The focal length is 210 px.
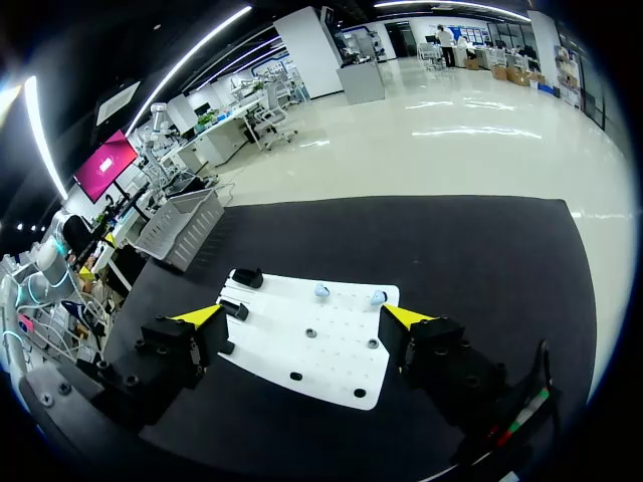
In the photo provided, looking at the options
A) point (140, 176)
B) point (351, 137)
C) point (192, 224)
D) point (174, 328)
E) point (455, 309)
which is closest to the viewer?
point (174, 328)

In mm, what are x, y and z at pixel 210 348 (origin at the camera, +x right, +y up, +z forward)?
(-46, -53, 80)

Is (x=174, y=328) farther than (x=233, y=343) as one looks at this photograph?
No

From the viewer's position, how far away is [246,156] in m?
3.52

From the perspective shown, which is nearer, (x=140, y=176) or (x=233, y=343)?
(x=233, y=343)

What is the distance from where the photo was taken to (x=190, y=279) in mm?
433

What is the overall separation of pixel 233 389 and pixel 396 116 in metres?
3.11

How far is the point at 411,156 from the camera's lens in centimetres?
171.4

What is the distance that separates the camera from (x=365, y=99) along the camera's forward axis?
326.8 centimetres

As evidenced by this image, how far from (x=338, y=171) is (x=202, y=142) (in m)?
2.98

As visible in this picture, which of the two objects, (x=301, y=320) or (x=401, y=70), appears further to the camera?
(x=401, y=70)

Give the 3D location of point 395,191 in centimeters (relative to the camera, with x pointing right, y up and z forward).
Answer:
(65.0, 33.0, 150.3)

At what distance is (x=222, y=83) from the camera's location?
479.6 cm

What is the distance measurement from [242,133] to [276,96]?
1466 mm

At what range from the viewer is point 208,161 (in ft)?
12.60

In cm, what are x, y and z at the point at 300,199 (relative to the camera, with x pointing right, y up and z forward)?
(-8.0, 32.3, 192.6)

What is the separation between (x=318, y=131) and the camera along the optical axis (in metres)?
2.95

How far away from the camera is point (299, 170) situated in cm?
232.3

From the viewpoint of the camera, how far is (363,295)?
26.2cm

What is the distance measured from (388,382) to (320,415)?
86mm

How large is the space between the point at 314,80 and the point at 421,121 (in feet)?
10.57

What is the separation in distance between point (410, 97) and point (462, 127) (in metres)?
1.50

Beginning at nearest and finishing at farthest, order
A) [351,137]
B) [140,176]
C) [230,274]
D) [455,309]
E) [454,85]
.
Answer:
[455,309] < [230,274] < [351,137] < [454,85] < [140,176]
